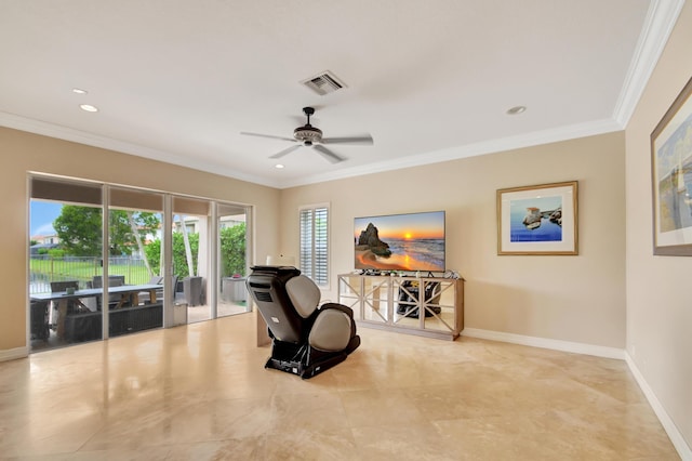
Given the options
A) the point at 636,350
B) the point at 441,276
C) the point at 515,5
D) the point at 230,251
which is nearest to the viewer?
the point at 515,5

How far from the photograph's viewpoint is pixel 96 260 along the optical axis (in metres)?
4.43

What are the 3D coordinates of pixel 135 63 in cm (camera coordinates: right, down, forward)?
(-172, -137, 259)

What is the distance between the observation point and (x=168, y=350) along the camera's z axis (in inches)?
157

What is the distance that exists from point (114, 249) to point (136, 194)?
890mm

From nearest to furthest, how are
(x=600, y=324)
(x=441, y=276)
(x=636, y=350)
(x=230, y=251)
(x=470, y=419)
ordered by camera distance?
(x=470, y=419) < (x=636, y=350) < (x=600, y=324) < (x=441, y=276) < (x=230, y=251)

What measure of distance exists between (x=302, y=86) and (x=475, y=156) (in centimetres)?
285

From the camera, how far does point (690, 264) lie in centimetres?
180

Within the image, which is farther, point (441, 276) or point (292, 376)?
point (441, 276)

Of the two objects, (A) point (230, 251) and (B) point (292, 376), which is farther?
(A) point (230, 251)

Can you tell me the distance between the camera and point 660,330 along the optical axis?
2387mm

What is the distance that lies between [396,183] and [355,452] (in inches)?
162

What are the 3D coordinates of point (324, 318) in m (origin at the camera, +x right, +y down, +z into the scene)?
(-0.22, 0.93, 3.33)

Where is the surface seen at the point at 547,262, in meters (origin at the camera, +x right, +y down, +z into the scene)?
(2.56, 0.40, 4.02)

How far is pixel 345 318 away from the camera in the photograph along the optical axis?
3.46 m

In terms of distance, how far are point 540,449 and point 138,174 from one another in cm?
567

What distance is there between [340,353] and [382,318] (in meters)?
1.48

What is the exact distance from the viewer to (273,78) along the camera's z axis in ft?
9.21

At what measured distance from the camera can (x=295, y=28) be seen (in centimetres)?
218

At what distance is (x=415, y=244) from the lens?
492cm

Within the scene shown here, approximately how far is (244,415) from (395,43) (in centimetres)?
302

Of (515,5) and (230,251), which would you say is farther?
(230,251)

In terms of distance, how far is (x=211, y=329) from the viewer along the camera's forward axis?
5043mm
